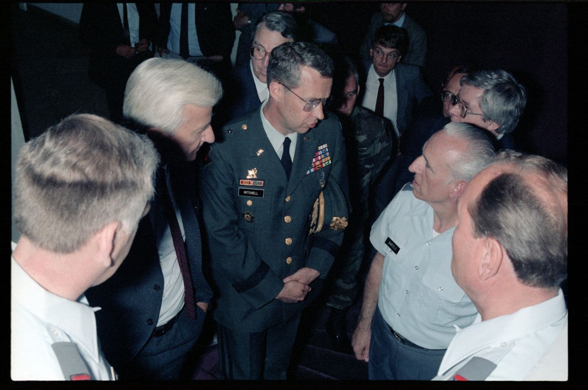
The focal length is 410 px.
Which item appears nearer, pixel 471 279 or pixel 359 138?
pixel 471 279

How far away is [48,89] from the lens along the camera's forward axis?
197 centimetres

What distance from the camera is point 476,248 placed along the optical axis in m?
1.15

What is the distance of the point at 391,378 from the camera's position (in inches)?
66.5

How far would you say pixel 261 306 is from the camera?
186 cm

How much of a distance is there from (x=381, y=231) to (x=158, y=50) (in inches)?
69.2

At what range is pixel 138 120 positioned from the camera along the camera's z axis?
151 centimetres

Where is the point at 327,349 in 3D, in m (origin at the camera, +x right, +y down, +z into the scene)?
(0.21, 0.96, 2.54)

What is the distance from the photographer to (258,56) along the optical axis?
7.80 ft

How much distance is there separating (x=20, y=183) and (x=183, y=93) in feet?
2.26

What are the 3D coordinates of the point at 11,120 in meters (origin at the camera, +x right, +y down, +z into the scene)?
(-0.88, -0.23, 1.26)

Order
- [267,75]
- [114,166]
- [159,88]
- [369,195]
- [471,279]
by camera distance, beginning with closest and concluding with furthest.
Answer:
[114,166] → [471,279] → [159,88] → [267,75] → [369,195]

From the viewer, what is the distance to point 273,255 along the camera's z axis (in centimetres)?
185

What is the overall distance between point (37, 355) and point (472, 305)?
1378 millimetres

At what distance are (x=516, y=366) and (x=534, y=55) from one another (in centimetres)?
202

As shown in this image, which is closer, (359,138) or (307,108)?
(307,108)

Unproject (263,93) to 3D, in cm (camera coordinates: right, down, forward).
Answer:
(-18, -59, 237)

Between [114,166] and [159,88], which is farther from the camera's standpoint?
[159,88]

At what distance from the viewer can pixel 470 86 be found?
2.19m

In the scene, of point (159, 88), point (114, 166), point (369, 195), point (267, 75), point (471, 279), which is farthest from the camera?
point (369, 195)

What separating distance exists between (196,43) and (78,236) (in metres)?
1.92

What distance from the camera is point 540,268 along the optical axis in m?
1.08

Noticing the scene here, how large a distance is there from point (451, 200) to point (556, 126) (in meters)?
1.25
